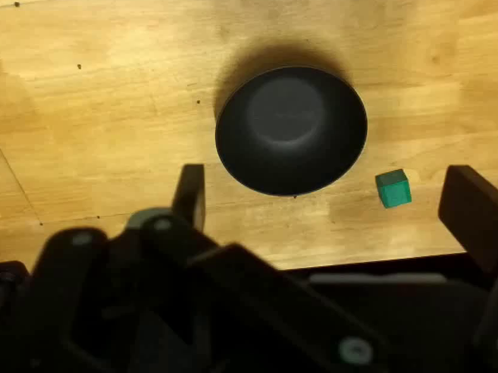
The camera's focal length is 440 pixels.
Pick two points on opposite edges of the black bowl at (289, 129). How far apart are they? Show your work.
Real size ≈ 17.2 cm
Edge pixels: (218, 155), (364, 106)
Apparent size = √((364 - 218)² + (155 - 106)²) = 154 px
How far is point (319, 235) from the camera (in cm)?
66.1
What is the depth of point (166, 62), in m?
0.508
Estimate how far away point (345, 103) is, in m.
0.502
